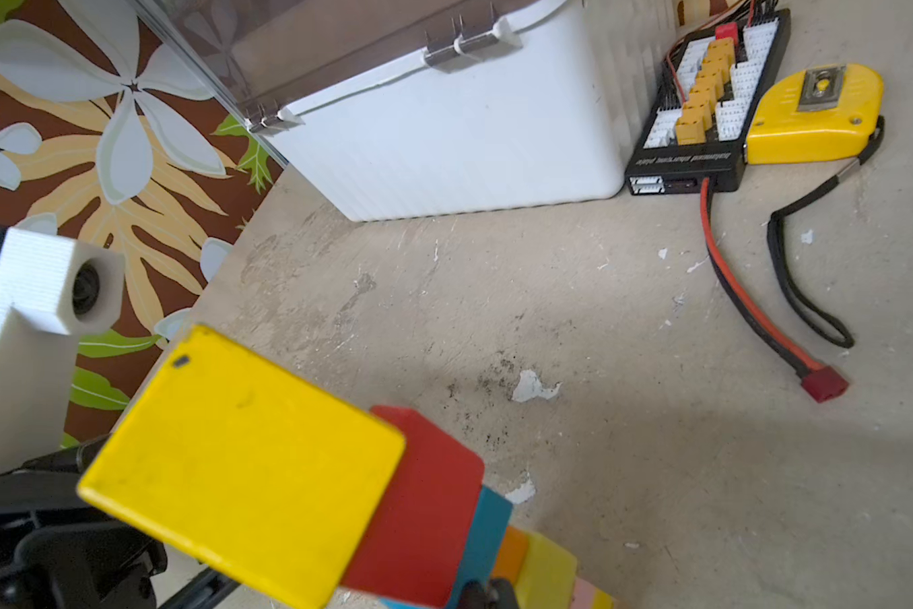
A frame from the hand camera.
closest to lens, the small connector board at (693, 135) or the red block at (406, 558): The red block.
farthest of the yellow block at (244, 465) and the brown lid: The brown lid.
